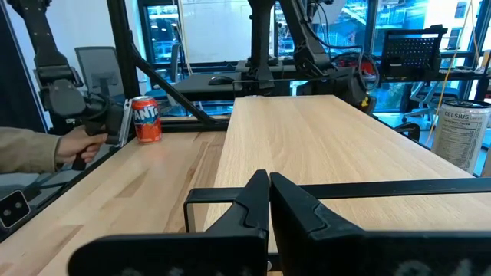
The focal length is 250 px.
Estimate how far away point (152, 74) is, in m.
0.714
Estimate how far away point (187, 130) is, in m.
0.778
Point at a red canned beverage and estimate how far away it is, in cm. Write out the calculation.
Location: (146, 118)
Edge pixels: (142, 95), (150, 141)
Apparent span = sqrt((150 - 142)**2 + (141 - 95)**2) = 47 px
Real span ~ 12.9 cm
Distance from the camera = focal length * real span / apparent span = 250 * 12.9 / 47 = 68.6 cm
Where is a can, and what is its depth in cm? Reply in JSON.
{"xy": [464, 113], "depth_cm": 34.2}
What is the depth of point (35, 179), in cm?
48.1
